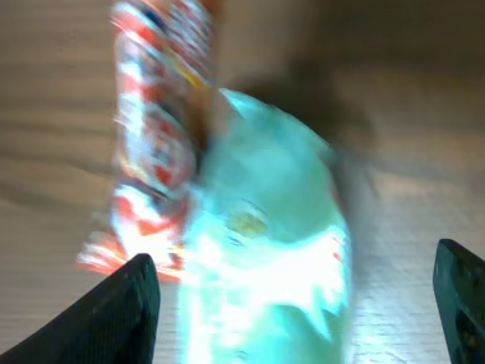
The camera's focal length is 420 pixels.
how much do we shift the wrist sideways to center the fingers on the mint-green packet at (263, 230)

Left by 0.7 centimeters.

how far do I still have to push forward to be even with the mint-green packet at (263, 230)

Roughly 3.7 centimeters.

